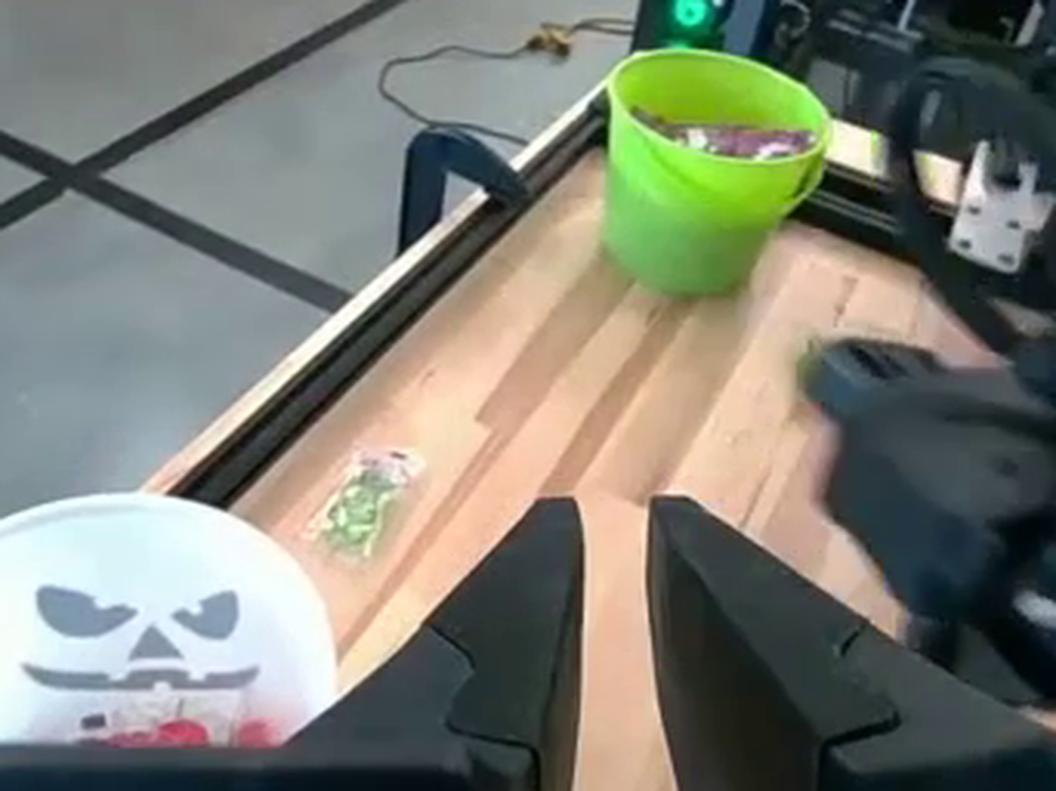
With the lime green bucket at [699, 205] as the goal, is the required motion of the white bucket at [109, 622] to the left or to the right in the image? Right.
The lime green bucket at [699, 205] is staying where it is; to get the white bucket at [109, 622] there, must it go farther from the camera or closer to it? Farther.
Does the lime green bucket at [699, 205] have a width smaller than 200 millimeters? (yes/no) Yes.
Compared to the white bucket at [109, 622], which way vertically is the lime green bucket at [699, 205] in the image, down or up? Up.
